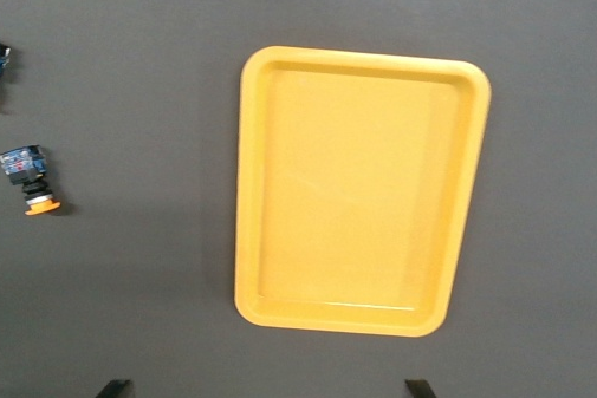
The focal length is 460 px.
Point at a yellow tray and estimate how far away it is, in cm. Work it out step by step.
Position in the image: (359, 142)
Endpoints: (347, 330), (367, 55)
Apparent size = √((367 − 347)² + (330 − 55)²) = 276 px
Real size ≈ 33.1 cm
Depth = focal length × real size ÷ apparent size = 460 × 33.1 ÷ 276 = 55.2 cm
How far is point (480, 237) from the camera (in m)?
0.57
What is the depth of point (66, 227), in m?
0.58
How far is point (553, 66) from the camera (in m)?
0.50
